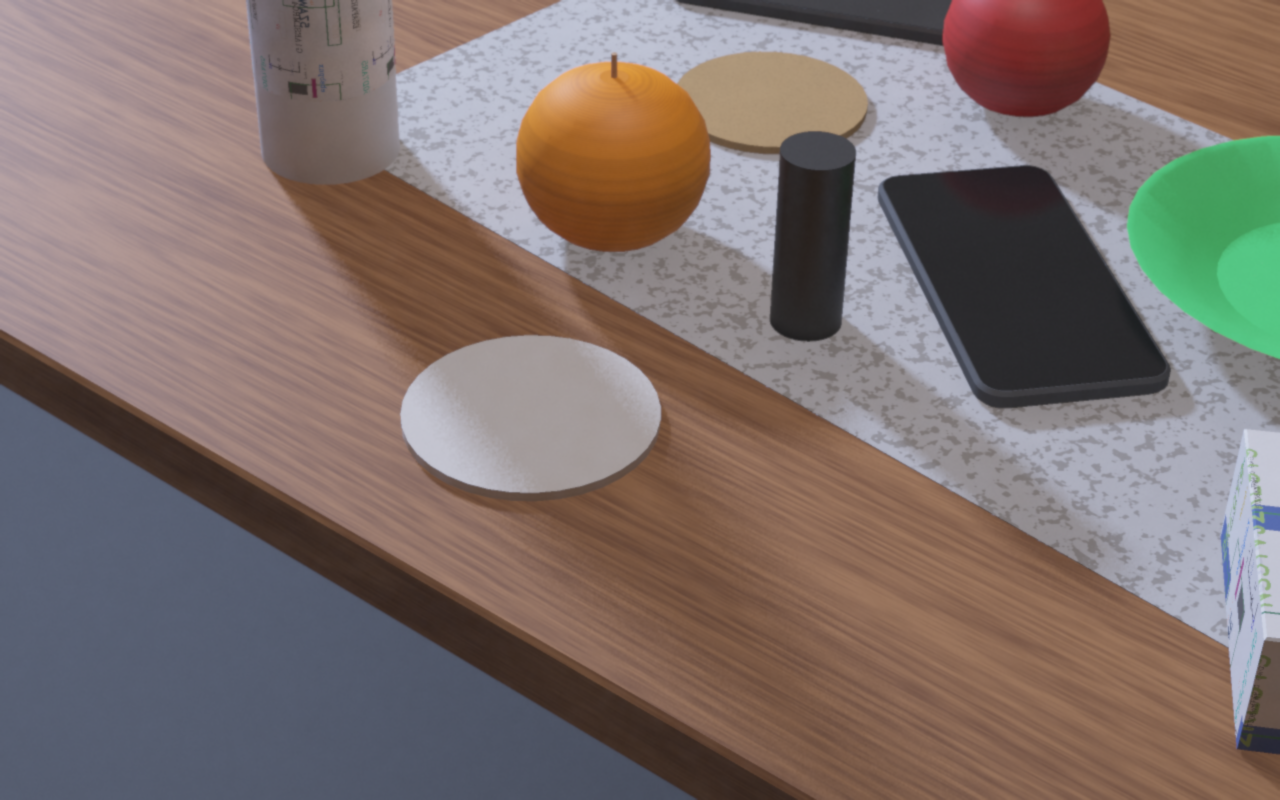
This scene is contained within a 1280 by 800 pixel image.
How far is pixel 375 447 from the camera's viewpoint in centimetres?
80.9

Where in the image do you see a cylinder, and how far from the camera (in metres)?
(812, 235), 0.836 metres

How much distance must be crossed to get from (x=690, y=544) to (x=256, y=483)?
156mm

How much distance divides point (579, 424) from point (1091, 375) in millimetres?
192

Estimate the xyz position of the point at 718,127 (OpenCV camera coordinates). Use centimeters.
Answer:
(3.5, -12.0, 98.8)

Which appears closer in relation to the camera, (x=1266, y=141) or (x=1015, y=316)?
(x=1015, y=316)

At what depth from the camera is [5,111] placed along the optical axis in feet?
3.27

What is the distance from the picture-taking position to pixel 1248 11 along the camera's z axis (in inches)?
43.11

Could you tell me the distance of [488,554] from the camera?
763 millimetres

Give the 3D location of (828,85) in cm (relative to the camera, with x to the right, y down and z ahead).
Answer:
(8.6, -14.3, 102.0)

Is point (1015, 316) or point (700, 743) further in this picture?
point (1015, 316)

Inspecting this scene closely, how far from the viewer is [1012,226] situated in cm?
91.9

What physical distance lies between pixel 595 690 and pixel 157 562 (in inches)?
43.19

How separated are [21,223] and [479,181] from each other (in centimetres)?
19.0

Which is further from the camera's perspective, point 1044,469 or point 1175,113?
point 1175,113

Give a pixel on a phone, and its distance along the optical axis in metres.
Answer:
[1020, 288], 0.882 metres

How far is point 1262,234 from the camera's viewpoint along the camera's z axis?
925 mm

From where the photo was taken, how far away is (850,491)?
0.79m

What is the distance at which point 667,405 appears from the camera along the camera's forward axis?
83.2 cm
